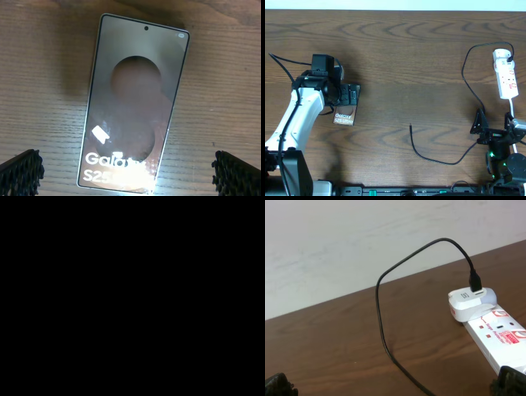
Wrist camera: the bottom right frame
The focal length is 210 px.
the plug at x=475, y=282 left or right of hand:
right
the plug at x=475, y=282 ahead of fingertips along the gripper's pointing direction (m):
0.243
